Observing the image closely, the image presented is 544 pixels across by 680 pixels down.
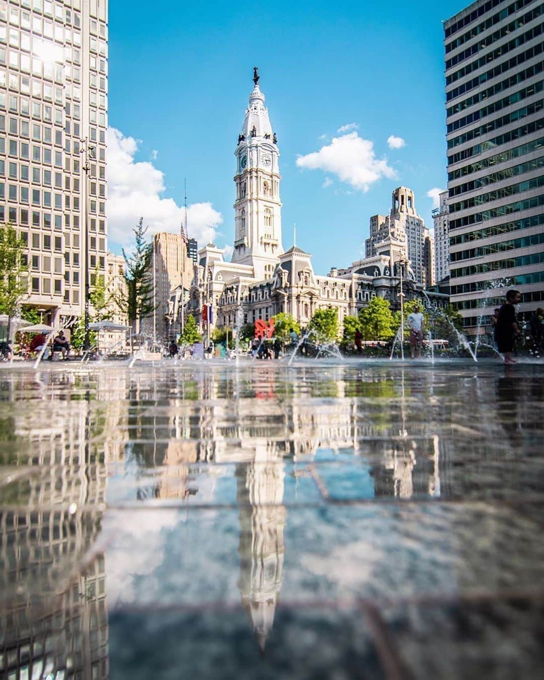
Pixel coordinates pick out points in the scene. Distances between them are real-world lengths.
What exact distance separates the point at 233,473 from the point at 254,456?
39 centimetres

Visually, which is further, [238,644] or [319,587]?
[319,587]

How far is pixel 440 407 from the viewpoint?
4.89 m

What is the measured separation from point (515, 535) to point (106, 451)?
2156mm

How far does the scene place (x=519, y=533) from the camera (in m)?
1.45

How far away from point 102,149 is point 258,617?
72059mm

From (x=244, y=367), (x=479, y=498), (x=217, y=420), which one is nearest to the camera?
(x=479, y=498)

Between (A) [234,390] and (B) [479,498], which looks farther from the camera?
(A) [234,390]

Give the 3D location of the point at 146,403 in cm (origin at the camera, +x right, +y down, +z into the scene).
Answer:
(-139, 71, 567)

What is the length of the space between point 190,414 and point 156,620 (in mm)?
3664

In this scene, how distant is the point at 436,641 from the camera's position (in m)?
0.91

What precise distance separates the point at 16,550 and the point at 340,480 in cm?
123

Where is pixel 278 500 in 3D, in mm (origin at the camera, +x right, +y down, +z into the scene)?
(25, 582, 1858)

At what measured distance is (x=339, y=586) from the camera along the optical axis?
115cm

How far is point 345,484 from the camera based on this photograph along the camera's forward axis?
6.82 feet

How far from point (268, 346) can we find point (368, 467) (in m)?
46.3

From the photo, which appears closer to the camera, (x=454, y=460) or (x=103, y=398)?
(x=454, y=460)

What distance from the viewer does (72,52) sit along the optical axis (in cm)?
6041

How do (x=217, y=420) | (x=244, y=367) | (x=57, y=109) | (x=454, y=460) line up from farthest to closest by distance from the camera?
(x=57, y=109), (x=244, y=367), (x=217, y=420), (x=454, y=460)

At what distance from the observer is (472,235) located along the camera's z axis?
68750 mm

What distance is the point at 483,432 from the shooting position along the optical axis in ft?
11.0

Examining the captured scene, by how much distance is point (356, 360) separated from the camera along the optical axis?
27438mm

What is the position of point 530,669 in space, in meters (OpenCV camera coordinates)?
(0.42, 0.54, 0.83)
